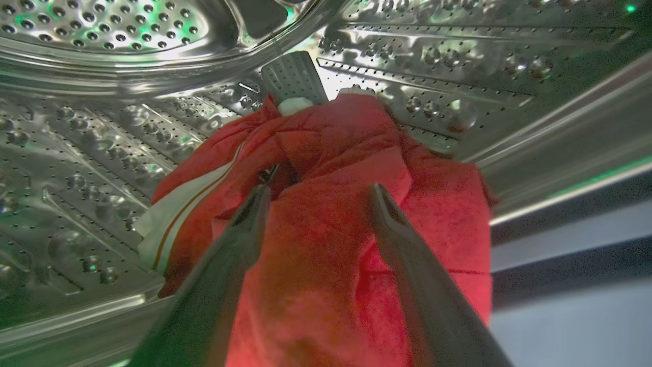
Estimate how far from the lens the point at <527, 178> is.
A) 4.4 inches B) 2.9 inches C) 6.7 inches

A

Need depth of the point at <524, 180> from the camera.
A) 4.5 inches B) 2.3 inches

A

